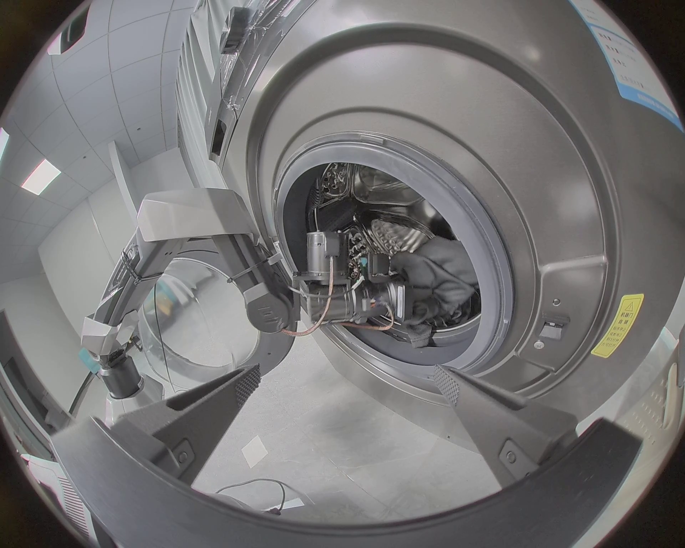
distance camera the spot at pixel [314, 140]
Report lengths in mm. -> Around 140 millimetres
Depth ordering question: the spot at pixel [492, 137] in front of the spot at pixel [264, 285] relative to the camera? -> Yes
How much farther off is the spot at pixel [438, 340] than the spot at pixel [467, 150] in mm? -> Around 188 millimetres
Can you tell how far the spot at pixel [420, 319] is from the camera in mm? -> Around 280 millimetres
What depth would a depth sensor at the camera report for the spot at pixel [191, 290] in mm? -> Around 323 millimetres
